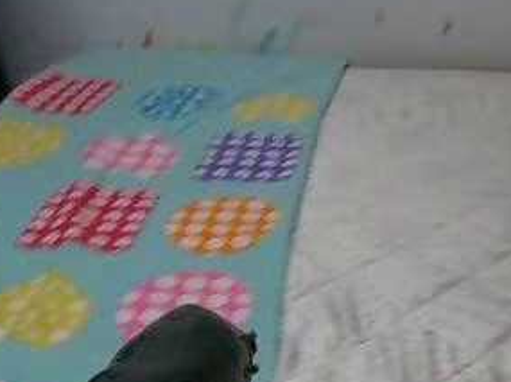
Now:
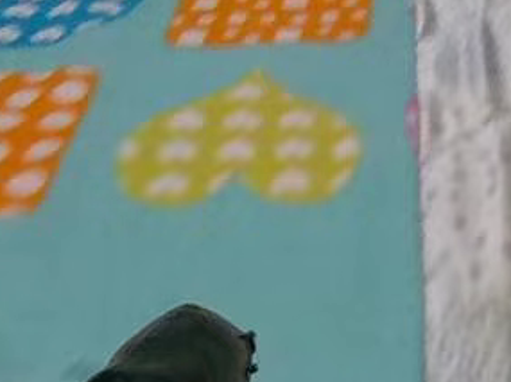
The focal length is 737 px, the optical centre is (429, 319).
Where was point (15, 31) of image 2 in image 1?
out of view
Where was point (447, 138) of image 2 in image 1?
out of view
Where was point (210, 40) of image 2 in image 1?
out of view
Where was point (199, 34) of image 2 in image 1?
out of view
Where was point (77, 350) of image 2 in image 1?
out of view
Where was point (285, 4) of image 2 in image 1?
out of view
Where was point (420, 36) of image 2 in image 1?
out of view
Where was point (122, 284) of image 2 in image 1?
out of view
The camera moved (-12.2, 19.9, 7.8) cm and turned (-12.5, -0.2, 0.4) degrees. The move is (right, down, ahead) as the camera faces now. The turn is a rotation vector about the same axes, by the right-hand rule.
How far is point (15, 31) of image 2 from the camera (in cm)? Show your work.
Match in image 1: out of view, so can't triangulate
Estimated depth ≈ 47.8 cm
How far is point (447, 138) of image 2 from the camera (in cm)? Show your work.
Match in image 1: out of view, so can't triangulate
Estimated depth ≈ 41.5 cm
